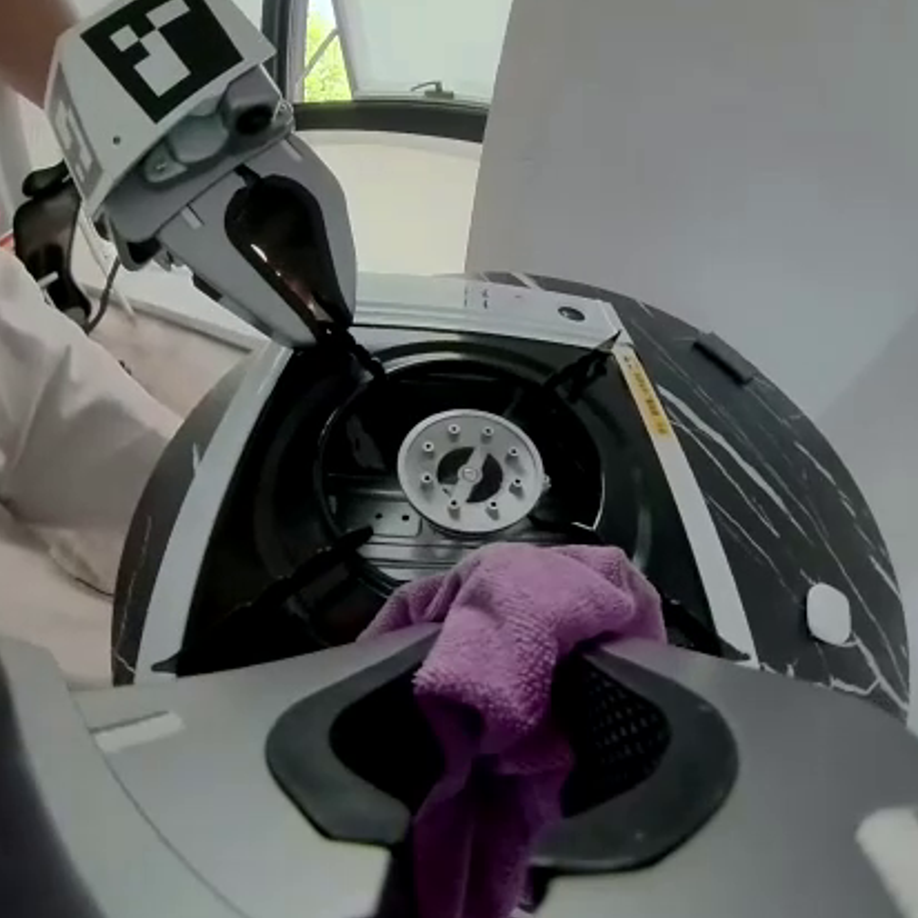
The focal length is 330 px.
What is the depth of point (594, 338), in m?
0.24
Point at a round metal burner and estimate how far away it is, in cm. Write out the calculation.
Pixel: (470, 470)
Opposite edges: (398, 472), (543, 472)
Apparent span = 543 - 398 = 145 px
True span: about 6.7 cm
Depth = focal length * true span / apparent span = 330 * 6.7 / 145 = 15.2 cm
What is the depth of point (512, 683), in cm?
6.8
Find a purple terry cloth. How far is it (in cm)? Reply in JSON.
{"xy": [510, 754], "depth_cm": 7.6}
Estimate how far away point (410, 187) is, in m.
0.93
